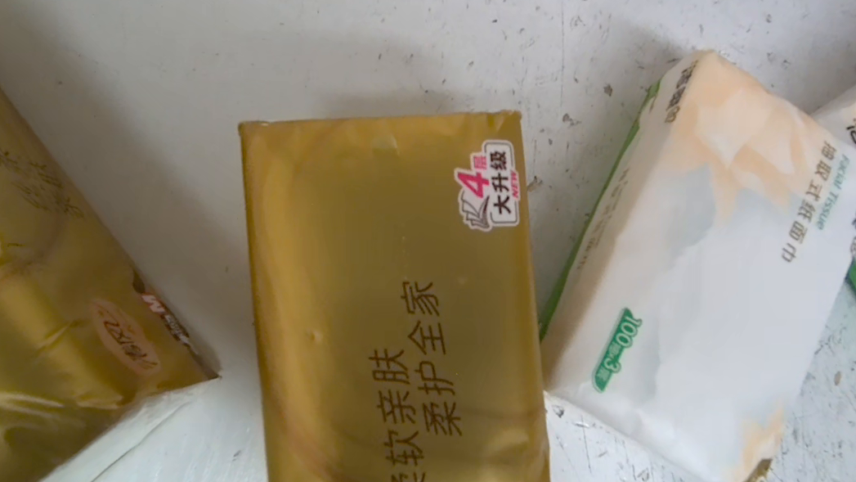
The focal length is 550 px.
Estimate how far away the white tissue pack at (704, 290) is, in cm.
19.0
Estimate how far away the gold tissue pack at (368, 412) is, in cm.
15.4
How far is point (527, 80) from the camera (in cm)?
24.2
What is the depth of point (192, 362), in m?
0.188
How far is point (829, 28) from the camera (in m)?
0.270
